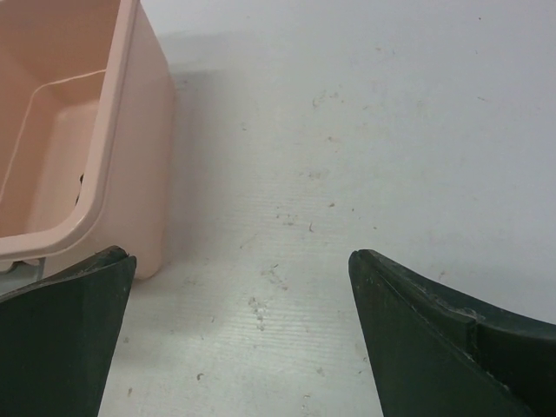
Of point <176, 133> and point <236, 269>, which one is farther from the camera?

point <176, 133>

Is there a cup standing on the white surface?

No

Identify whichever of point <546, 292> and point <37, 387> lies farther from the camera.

The more distant is point <546, 292>.

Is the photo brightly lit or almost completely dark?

Brightly lit

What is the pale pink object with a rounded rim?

A plastic bin

